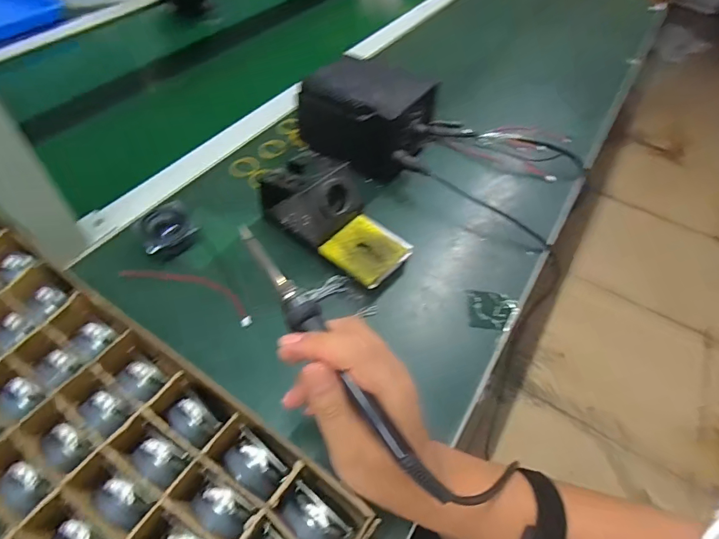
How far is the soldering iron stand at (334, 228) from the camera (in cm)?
43.7
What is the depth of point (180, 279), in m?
0.407
